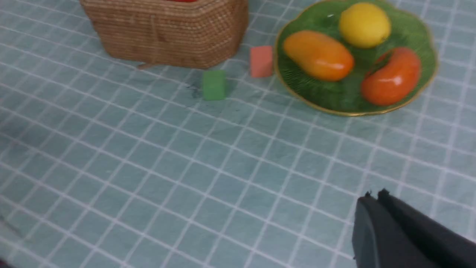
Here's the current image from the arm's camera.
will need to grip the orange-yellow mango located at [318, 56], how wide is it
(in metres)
The orange-yellow mango located at [318, 56]: about 0.068 metres.

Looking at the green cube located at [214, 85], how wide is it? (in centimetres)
I'd say 3.8 centimetres.

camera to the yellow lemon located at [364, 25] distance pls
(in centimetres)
54.6 centimetres from the camera.

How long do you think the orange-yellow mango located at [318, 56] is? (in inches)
I'd put the orange-yellow mango located at [318, 56] at 4.7 inches.

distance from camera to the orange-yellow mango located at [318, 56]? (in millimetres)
About 529 millimetres from the camera.

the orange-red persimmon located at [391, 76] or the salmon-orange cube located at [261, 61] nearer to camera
Looks like the orange-red persimmon.

